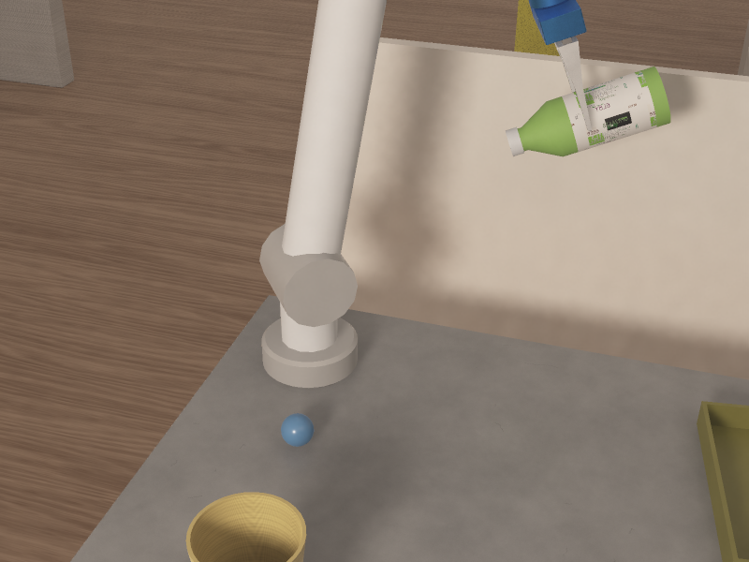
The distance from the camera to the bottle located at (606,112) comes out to 106.0 cm.
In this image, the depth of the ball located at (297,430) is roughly 98.2 cm.
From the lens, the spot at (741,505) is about 93.2 cm away.
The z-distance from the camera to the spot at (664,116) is 106.2 cm.
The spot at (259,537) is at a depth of 80.0 cm.
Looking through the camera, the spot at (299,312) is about 103.0 cm away.
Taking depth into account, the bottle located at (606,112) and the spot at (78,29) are 374.2 cm apart.
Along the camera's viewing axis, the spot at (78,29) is 435.5 cm out.
